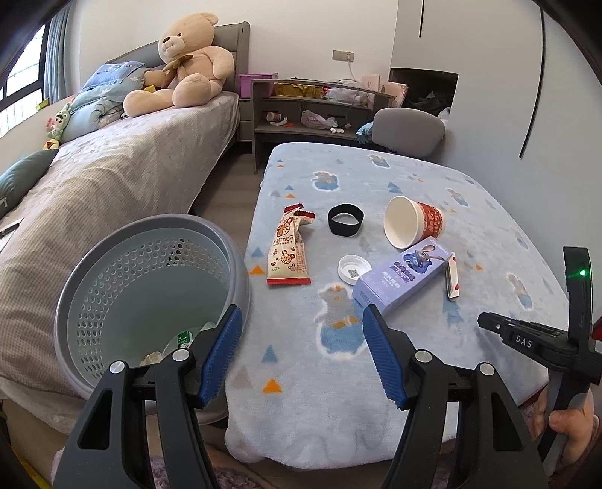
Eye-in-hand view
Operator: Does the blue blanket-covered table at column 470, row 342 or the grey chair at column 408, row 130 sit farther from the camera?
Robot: The grey chair
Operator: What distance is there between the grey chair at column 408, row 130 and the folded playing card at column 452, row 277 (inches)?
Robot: 33.4 inches
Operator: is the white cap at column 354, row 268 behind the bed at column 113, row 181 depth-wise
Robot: No
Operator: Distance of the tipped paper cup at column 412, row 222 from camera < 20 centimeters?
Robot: No
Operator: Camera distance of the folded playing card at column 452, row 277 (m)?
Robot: 0.260 meters
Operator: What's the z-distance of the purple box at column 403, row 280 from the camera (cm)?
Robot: 22.9 centimeters
